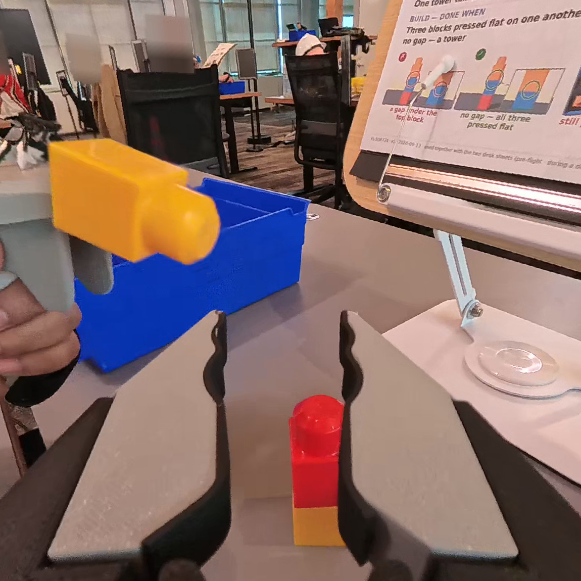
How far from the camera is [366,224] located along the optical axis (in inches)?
28.76

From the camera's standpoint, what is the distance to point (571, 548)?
58mm

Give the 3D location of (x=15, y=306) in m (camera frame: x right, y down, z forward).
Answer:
(-0.143, 0.010, 0.209)

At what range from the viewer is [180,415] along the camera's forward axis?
0.084 m

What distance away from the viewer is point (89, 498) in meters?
0.065

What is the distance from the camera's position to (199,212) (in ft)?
0.502

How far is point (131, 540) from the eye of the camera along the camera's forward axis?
58 mm

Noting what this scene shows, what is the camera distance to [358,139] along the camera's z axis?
0.364 meters

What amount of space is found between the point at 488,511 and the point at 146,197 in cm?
13.8

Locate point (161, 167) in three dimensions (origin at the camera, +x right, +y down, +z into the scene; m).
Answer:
(-0.049, -0.045, 0.161)

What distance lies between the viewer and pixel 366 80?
1.190 ft

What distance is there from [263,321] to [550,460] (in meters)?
0.292

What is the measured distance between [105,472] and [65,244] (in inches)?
5.66

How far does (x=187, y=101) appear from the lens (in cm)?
196.1

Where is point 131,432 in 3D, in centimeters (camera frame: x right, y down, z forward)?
(-3.3, 2.9, 8.0)
